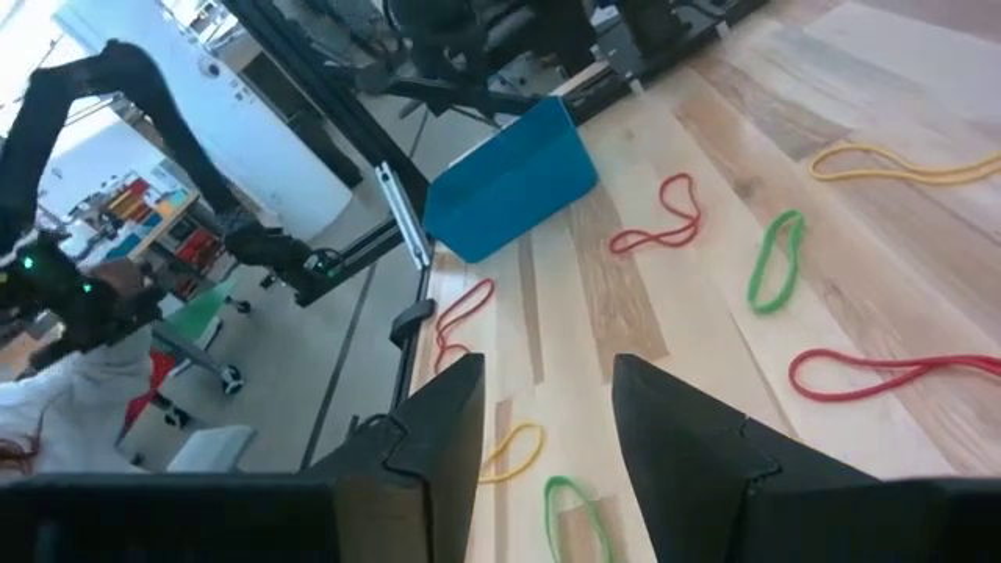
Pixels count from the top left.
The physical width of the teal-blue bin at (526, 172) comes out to 175 millimetres.
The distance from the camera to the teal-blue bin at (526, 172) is 492 millimetres.
